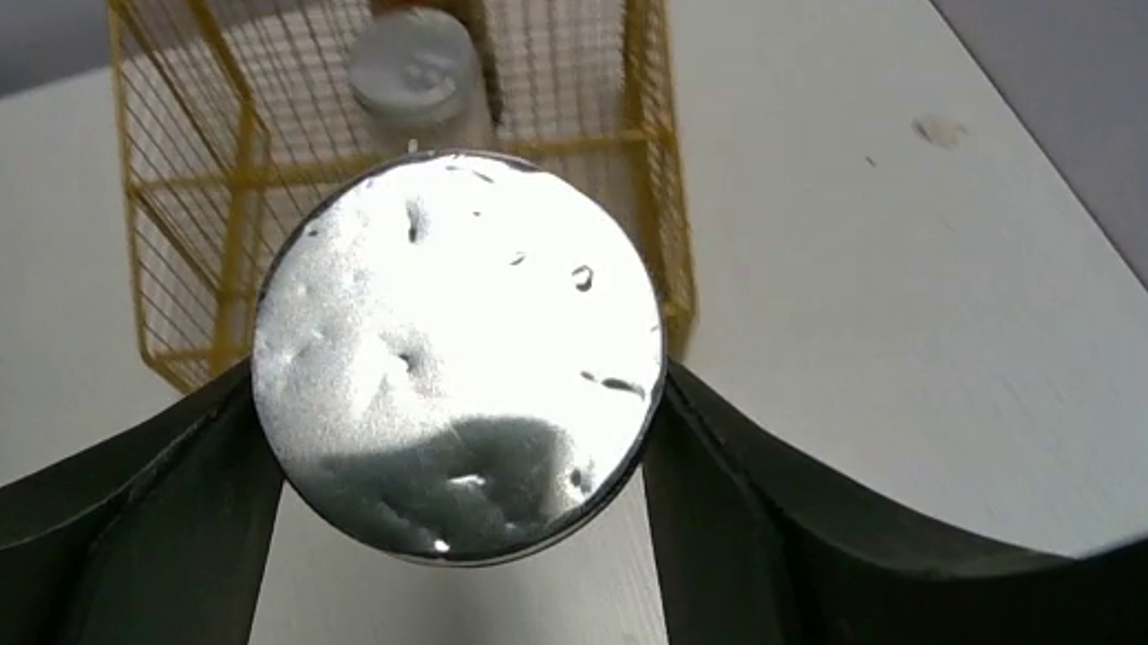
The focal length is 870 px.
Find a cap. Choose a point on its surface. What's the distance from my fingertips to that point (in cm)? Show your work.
Where the fingertips would meet: pixel (467, 372), depth ≈ 14.9 cm
Cap: pixel (462, 339), depth ≈ 11.7 cm
Forward = object depth - fingertip depth = 11.7 - 14.9 = -3.2 cm
Right of the fingertips ≈ 0.1 cm
Down from the fingertips ≈ -0.8 cm
Straight-line distance = √(forward² + right² + down²) = √((-3.2)² + 0.1² + (-0.8)²) = 3.3 cm
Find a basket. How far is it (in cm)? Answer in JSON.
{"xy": [226, 54], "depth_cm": 55.6}
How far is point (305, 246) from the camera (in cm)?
12.3
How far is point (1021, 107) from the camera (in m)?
0.549
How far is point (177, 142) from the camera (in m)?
0.596
